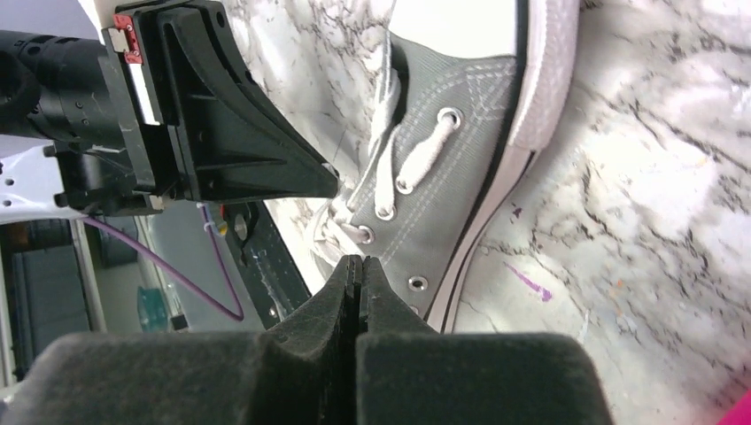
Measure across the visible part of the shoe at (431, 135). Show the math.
Actual size ~ 6.6 cm
Edges: (373, 112), (525, 172)
Size in pixels = sqrt((525 - 373)**2 + (172 - 112)**2) = 163 px
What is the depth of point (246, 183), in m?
0.23
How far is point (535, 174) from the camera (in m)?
0.17
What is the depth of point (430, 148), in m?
0.14
